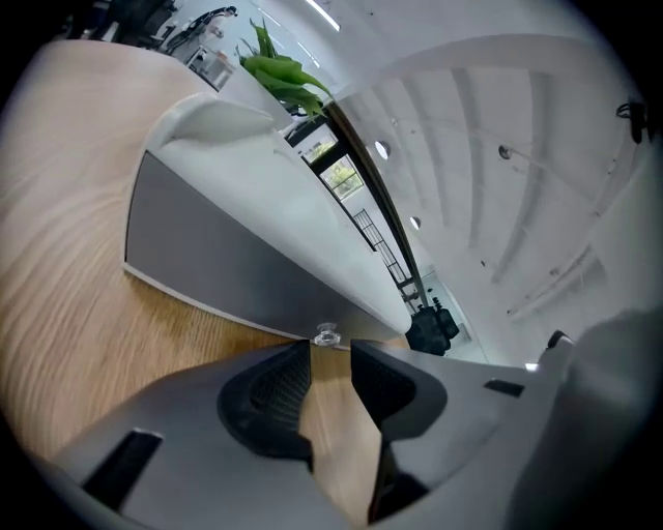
Do you think the surface at (450, 324) or the surface at (195, 172) is closer to the camera?

the surface at (195, 172)

What's the range from the camera to the surface at (279, 289)?

8.0 cm

How far does the camera sit from the surface at (279, 305)?

8.9 cm

How much is the distance from the surface at (267, 291) to the surface at (347, 307)?

5.1 cm

What's the z-distance of the surface at (261, 155) from the camera?

7.2 cm

